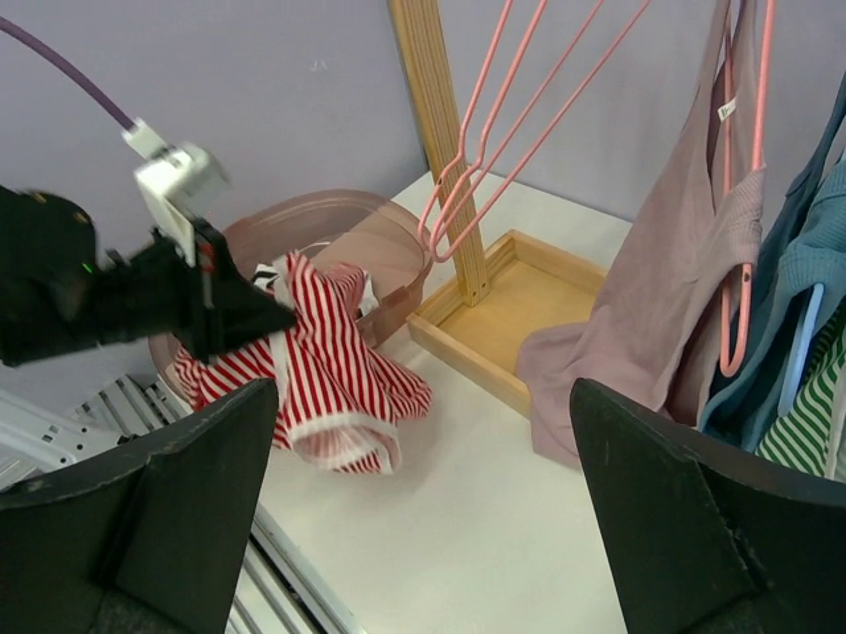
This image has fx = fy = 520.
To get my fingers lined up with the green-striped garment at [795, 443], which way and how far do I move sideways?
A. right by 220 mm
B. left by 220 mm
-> A. right by 220 mm
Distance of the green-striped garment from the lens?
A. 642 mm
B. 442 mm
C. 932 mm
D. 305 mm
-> D. 305 mm
